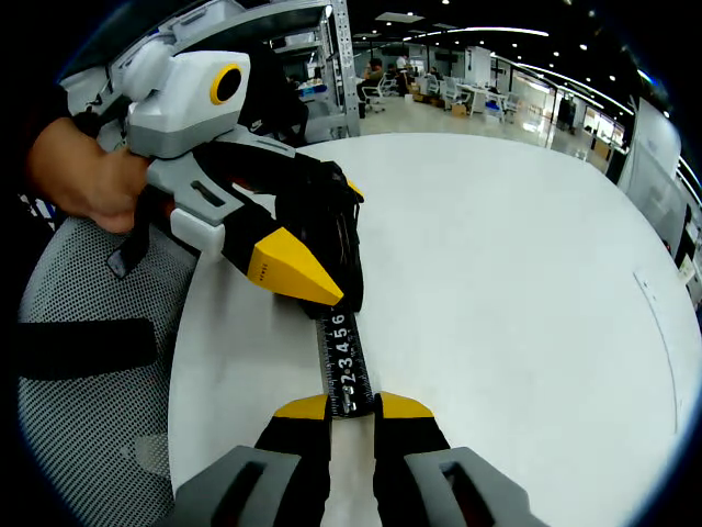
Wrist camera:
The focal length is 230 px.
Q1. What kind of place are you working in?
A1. You are at a white table in a large open office.

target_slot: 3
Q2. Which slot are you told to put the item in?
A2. Slot 3

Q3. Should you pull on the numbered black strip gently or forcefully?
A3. Gently

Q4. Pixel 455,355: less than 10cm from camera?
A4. no

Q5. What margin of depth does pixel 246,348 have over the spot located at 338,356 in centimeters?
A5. about 3.2cm

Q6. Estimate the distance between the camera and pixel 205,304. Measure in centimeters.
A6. about 17.8cm

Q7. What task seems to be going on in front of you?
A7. A black strip with numbers on it is being held or pulled between two grippers.

